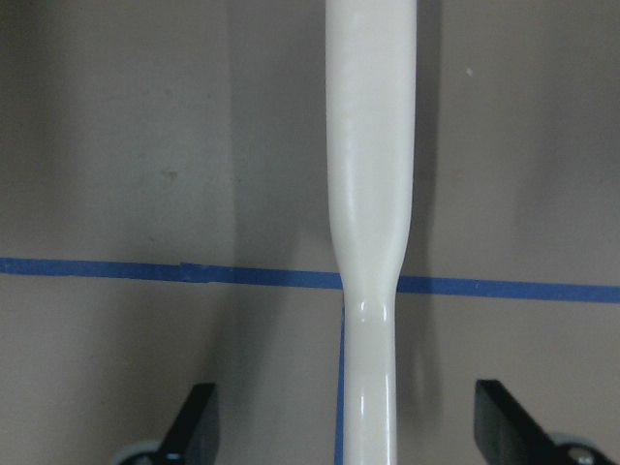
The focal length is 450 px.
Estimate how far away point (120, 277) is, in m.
0.272
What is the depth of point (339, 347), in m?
0.272
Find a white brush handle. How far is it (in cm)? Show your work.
Location: (371, 33)
Opposite edges: (331, 232), (407, 232)
Size in the image = 407 − 331 = 76 px
Real size ≈ 3.4 cm
Depth = focal length × real size ÷ size in the image = 450 × 3.4 ÷ 76 = 20.1 cm
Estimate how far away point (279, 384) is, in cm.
27.7
